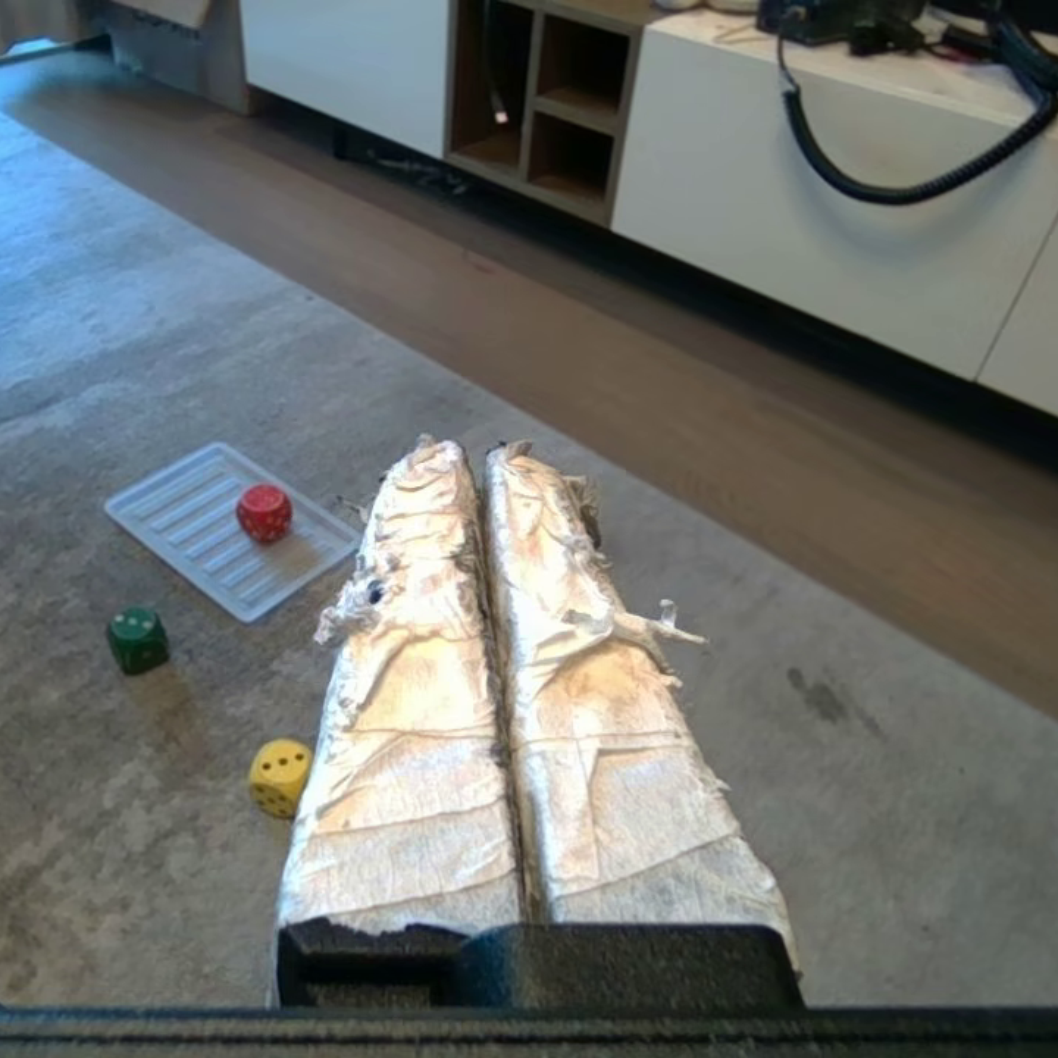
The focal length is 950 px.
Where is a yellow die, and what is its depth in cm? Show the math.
Pixel: (282, 761)
Edges: (265, 811), (290, 740)
Span in the image = sqrt((290 - 265)**2 + (811 - 740)**2) = 75 px
Real span ~ 6.5 cm
Depth = focal length * real span / span in the image = 950 * 6.5 / 75 = 82.3 cm
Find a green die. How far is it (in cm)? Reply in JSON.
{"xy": [138, 641], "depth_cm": 93.0}
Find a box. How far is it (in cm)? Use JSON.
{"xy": [178, 53], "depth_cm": 218.6}
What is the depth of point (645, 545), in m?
1.12
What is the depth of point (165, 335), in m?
1.44
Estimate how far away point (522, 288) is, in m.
1.59
